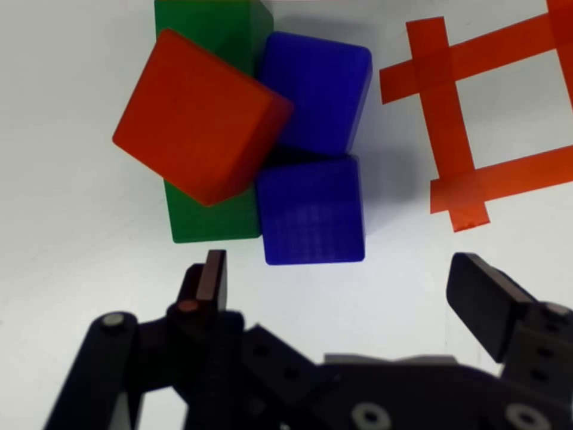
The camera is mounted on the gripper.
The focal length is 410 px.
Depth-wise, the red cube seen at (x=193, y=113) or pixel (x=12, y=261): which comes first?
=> The red cube seen at (x=193, y=113).
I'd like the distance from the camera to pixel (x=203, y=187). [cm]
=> Approximately 15.5 cm.
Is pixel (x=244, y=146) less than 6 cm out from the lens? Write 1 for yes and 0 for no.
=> 0
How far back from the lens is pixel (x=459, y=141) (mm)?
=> Approximately 227 mm.
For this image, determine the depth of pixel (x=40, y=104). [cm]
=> Approximately 27.6 cm.
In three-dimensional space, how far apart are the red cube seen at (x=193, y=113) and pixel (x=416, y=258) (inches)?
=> Approximately 6.1 in.
